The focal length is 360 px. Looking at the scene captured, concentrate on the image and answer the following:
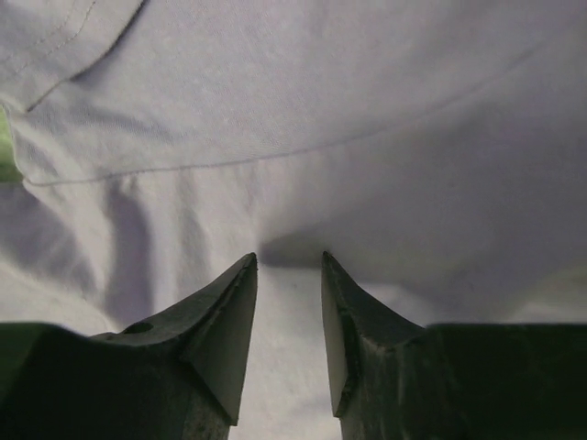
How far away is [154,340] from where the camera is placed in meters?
0.06

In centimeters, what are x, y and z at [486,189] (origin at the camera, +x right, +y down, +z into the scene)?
(6.6, -1.0, 12.8)

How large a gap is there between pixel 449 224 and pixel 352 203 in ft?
0.12

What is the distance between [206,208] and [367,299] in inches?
3.31

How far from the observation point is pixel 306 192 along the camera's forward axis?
14.1cm

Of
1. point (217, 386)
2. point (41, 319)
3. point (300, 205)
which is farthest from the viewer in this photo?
point (41, 319)

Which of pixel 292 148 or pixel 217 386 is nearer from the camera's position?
pixel 217 386

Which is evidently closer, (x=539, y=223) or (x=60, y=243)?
(x=539, y=223)

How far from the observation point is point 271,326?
0.17 metres

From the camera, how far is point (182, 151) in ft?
0.47

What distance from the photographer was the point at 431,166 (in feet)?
0.42

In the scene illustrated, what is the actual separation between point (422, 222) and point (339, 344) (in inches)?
2.87

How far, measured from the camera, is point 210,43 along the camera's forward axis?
0.414 feet

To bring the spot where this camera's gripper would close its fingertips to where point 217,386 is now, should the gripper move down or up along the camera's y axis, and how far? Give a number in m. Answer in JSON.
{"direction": "down", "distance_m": 0.021}

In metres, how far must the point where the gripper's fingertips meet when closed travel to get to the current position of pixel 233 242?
0.03

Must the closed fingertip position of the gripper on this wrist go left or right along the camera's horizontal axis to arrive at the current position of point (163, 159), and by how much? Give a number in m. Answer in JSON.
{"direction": "left", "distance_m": 0.051}

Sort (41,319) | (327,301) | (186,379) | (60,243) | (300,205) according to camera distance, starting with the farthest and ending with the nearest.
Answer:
1. (41,319)
2. (60,243)
3. (300,205)
4. (327,301)
5. (186,379)

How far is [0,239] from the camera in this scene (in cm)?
17.6

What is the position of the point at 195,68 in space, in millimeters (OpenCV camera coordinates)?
(-38, -55, 131)

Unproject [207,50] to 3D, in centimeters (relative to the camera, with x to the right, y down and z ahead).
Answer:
(-3.3, -6.0, 12.7)

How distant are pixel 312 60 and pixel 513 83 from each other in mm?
65

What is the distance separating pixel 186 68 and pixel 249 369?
0.14 m

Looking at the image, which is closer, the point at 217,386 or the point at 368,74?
the point at 217,386

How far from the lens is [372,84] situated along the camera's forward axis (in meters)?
0.12

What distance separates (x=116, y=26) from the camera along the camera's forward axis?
13.0 centimetres

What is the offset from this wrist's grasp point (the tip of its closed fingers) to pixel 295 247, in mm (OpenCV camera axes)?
(3, -6, 3)
